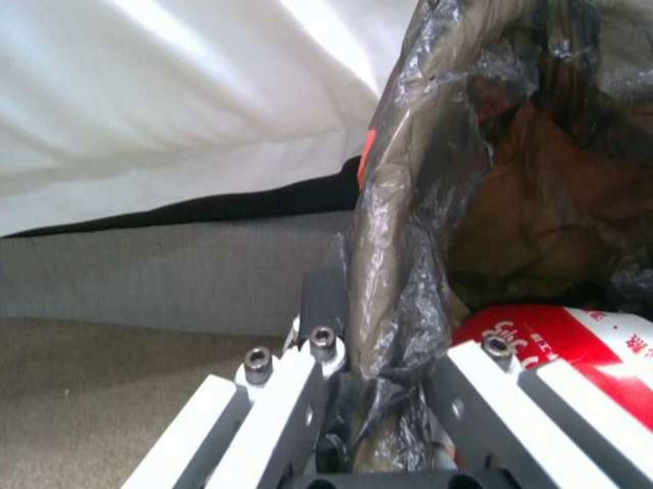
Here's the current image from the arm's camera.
A string stretched from the point at (228, 89) to the point at (171, 319) would measure 0.34 metres.
Relative to the camera, the point at (228, 89) sits at a depth of 0.27 metres.
The range from the camera to the point at (227, 335) is 0.54 metres.
The camera is separated from the point at (198, 318) by 0.51 metres.
